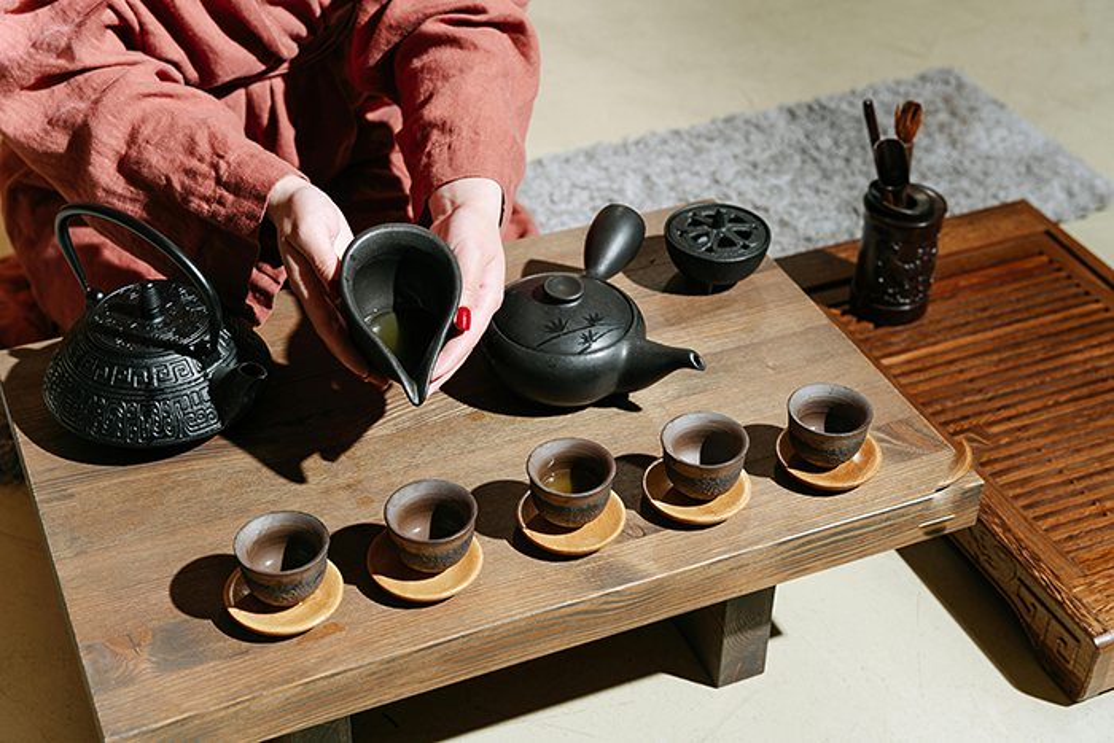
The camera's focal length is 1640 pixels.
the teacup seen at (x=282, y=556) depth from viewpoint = 110.4 cm
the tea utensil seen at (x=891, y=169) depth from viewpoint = 153.0 cm
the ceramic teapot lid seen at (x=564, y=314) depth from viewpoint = 122.1 cm
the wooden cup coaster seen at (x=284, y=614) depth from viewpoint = 107.1 cm
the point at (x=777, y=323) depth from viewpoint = 132.6 cm
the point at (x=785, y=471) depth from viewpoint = 118.3 cm
